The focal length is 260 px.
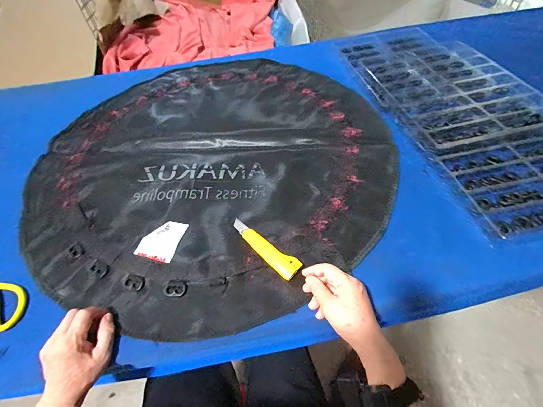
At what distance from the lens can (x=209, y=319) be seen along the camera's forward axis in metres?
0.45

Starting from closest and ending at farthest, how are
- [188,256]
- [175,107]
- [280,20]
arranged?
[188,256], [175,107], [280,20]

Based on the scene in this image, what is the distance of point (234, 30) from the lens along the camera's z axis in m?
1.76

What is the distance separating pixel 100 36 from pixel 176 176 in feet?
4.56

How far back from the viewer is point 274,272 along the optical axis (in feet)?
1.57

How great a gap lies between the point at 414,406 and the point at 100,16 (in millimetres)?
1963

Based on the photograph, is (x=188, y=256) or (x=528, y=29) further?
(x=528, y=29)

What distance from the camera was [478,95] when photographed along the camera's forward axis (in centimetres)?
69.3

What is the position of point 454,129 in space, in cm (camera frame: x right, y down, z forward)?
(42.3, -17.1, 60.8)

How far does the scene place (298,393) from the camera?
1.820ft

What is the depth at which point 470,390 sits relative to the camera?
0.92 metres

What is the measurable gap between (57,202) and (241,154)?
44.9 cm

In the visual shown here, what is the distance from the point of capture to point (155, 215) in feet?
1.94

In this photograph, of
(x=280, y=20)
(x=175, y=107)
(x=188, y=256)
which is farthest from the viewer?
(x=280, y=20)

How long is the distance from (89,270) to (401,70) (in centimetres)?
96.8

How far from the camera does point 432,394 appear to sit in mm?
929

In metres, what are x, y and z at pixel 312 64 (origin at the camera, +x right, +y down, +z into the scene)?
(0.143, -0.487, 0.923)

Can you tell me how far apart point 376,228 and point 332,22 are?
5.299ft

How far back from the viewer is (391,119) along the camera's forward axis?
68.4 centimetres

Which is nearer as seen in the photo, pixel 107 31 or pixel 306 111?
pixel 306 111

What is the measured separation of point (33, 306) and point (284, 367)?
19.88 inches

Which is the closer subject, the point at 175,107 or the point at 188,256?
the point at 188,256

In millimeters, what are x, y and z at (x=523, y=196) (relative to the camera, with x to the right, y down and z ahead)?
(495, -14, 518)
